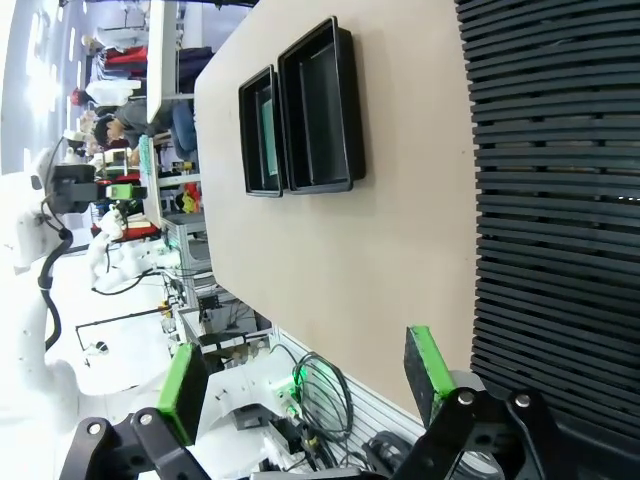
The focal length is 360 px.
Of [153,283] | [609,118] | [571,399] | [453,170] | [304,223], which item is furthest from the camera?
[153,283]

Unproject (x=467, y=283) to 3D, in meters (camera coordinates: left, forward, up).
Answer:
(-0.122, 0.288, -0.030)

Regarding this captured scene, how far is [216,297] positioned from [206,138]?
6.231 feet

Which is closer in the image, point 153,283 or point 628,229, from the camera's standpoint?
point 628,229

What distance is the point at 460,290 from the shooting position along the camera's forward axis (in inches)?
11.65

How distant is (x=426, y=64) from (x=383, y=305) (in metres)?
0.250

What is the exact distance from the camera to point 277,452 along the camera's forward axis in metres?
1.108

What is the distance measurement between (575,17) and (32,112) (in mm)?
5976

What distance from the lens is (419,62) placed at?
0.930 feet

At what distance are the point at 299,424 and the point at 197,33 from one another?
462.2 cm

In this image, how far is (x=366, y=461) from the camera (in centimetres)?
73.2

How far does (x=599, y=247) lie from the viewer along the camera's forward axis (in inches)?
6.65

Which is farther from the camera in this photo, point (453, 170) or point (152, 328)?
point (152, 328)

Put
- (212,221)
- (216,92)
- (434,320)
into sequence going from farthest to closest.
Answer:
1. (212,221)
2. (216,92)
3. (434,320)

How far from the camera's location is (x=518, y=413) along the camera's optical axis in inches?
3.28

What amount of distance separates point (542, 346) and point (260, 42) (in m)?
0.586

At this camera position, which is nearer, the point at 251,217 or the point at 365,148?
the point at 365,148

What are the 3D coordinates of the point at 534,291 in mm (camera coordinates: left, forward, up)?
(-143, 215, -30)

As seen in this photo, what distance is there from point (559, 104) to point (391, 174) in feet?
0.612

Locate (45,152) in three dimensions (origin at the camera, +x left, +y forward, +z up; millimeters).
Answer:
(462, 466, 158)

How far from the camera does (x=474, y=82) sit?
22.6cm

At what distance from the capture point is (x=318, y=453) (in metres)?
0.927

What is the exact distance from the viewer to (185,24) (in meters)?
4.206
